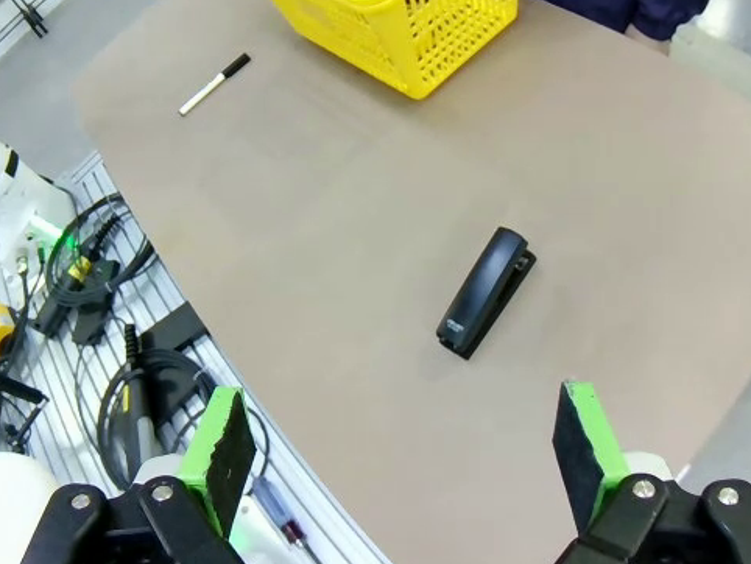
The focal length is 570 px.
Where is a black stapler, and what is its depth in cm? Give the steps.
Position in the image: (507, 260)
Edges: (447, 348), (521, 238)
Span in the image = sqrt((521 - 447)^2 + (348 - 238)^2) = 133 px
True span ≈ 11.5 cm
Distance = focal length * true span / span in the image = 570 * 11.5 / 133 = 49.3 cm
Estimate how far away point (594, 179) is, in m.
0.556
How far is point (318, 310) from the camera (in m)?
0.571
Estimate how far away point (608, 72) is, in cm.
62.0
